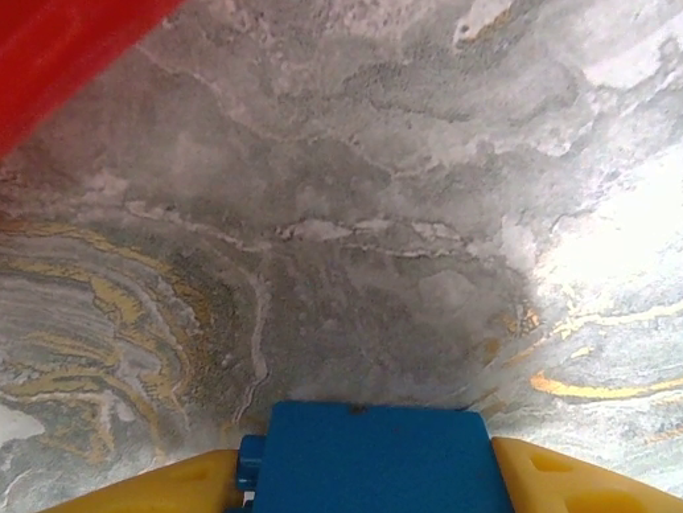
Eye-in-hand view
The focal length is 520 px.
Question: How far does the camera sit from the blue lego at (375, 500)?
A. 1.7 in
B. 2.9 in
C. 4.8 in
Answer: B

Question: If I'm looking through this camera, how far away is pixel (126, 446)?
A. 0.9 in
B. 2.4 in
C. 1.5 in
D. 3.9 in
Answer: D

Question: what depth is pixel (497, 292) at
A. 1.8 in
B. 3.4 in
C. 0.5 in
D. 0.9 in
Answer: B

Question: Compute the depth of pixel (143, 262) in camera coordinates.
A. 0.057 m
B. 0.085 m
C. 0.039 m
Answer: B

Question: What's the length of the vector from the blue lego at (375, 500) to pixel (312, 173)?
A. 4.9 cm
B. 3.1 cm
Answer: A

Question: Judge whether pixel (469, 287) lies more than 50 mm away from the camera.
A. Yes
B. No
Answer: A

